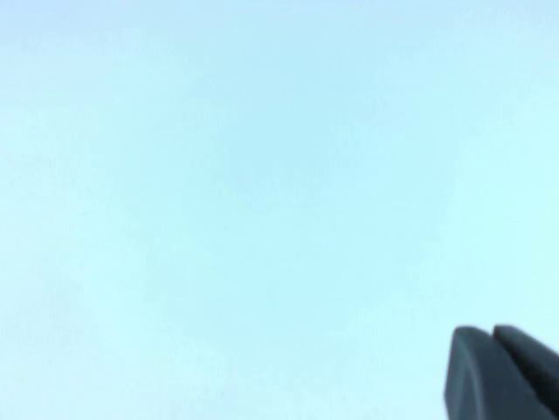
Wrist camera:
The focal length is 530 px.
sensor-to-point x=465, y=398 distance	105 mm
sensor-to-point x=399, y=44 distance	381 mm
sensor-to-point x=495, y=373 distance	93 mm
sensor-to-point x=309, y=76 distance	388 mm
